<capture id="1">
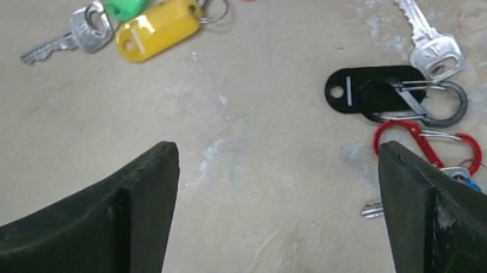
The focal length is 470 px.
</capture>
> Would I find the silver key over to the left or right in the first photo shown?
left
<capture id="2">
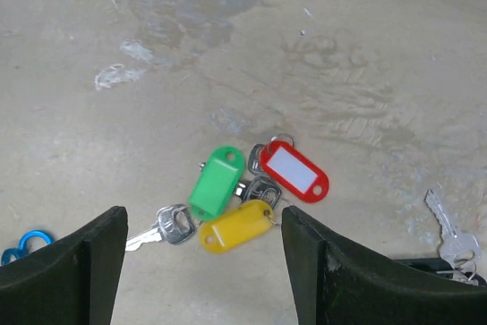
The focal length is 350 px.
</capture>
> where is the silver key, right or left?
right
